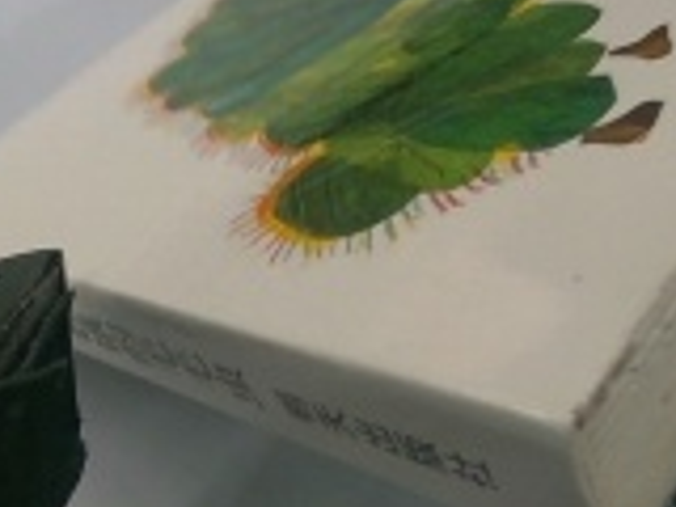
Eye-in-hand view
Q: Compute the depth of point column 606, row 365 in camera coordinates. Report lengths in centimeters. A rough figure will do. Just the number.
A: 7
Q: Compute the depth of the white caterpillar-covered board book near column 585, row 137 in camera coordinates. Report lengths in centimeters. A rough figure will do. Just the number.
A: 9
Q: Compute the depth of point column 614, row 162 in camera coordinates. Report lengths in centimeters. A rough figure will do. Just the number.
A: 9
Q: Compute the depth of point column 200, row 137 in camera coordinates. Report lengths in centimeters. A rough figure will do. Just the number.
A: 13
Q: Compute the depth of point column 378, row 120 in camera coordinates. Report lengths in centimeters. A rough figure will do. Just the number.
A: 11
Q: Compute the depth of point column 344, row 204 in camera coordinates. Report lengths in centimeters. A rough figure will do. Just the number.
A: 10
